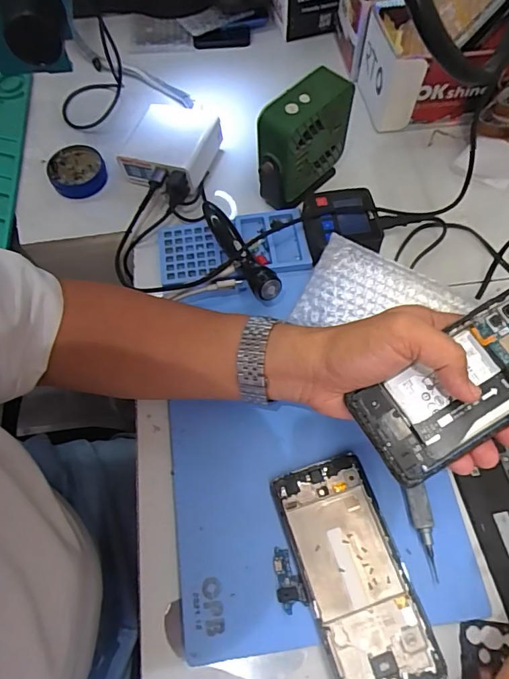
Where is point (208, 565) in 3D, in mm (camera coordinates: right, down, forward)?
(-35, 170, 347)

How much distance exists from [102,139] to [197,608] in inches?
20.37

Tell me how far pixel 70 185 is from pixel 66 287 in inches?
7.17

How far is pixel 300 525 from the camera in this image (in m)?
0.354

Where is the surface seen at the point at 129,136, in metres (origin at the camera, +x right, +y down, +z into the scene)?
(-0.153, -0.247, 0.562)

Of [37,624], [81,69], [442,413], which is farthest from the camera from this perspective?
[81,69]

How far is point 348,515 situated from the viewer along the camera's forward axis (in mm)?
357

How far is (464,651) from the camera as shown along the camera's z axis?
327mm

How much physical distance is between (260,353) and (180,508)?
0.146 metres

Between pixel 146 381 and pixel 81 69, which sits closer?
pixel 146 381

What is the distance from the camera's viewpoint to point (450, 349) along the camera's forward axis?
0.891ft

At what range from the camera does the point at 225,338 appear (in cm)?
33.8

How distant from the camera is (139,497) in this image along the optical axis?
1.224 feet

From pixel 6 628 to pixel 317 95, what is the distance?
0.487 metres

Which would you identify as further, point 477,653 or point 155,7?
point 155,7

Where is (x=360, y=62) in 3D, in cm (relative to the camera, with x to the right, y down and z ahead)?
(12.6, -32.6, 54.2)

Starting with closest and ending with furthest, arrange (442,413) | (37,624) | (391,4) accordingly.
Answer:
(442,413)
(37,624)
(391,4)

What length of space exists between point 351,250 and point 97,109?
0.393 metres

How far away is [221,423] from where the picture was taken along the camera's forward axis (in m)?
0.391

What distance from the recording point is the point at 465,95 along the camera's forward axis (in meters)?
0.507

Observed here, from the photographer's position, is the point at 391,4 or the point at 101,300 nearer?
the point at 101,300

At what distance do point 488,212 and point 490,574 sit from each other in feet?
1.219

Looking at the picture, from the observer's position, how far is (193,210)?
50.2 cm
